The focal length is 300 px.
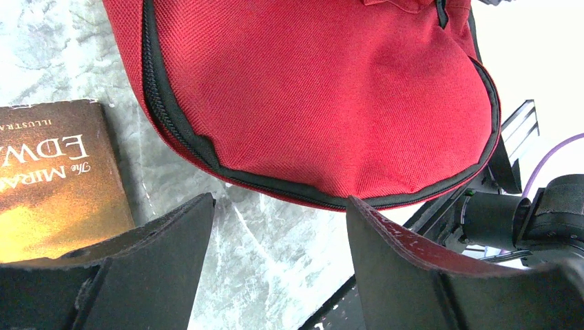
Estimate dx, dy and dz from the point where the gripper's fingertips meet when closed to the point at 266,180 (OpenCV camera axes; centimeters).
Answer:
(-0.6, -1.0, 0.3)

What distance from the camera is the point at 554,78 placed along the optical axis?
0.47 m

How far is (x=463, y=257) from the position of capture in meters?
0.08

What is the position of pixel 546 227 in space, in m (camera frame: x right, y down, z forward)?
(0.237, 0.057, 0.273)

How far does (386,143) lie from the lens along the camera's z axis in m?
0.18

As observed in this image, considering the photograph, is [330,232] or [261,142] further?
[330,232]

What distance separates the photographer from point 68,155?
0.451 feet

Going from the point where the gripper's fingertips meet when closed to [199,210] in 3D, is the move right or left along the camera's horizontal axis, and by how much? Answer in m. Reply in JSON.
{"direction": "left", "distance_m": 0.033}

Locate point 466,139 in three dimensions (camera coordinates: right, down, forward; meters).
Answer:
(0.120, -0.019, 0.202)

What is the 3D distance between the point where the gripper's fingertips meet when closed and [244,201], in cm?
6.3

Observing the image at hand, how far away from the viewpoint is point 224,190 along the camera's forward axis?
7.78 inches

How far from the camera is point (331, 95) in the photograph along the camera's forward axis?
0.17 m

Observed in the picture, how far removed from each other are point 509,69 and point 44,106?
1.838 ft

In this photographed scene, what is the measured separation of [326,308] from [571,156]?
0.53m

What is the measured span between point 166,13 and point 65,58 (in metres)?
0.07

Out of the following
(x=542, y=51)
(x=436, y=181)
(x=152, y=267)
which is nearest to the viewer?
(x=152, y=267)

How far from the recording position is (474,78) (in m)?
0.21

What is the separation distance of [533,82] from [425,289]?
59.3cm

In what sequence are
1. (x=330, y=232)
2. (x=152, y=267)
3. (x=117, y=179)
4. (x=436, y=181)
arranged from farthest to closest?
1. (x=330, y=232)
2. (x=436, y=181)
3. (x=117, y=179)
4. (x=152, y=267)

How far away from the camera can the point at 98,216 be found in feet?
0.48

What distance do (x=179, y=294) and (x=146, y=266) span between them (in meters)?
0.03

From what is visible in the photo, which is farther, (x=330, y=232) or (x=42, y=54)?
(x=330, y=232)

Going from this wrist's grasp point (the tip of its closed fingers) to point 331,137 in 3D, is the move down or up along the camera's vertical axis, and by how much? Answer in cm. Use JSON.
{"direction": "up", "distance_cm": 3.4}

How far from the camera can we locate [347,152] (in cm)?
16.6

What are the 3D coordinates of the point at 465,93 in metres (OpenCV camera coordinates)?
(0.122, -0.052, 0.207)

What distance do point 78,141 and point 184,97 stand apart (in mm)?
57
